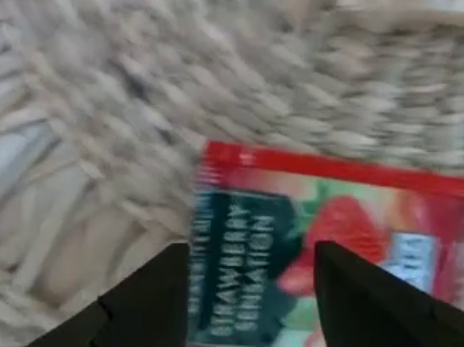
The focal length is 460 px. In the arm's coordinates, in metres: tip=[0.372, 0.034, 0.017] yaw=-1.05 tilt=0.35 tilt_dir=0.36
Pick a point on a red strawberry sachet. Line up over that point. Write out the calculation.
Red strawberry sachet: pixel (285, 201)
Spot straight below the gripper: (248, 258)
Offset right in the picture ≈ 0.009 m
Offset up in the picture ≈ 0.014 m
Picture right, in the arm's axes = (cos(yaw), sin(yaw)) = (cos(-1.05), sin(-1.05)) = (0.498, -0.867)
Picture up, in the arm's axes = (-sin(yaw), cos(yaw)) = (0.867, 0.498)
Move = offset right · picture right + offset up · picture up = 0.009 · (0.498, -0.867) + 0.014 · (0.867, 0.498) = (0.017, -0.001) m
Target = tip + move = (0.372, 0.034) + (0.017, -0.001) = (0.389, 0.033) m
Length of the move = √(0.017² + (-0.001)²) = 0.017 m
Lined up to begin with (within 0.02 m)? 0.017 < 0.02, so yes
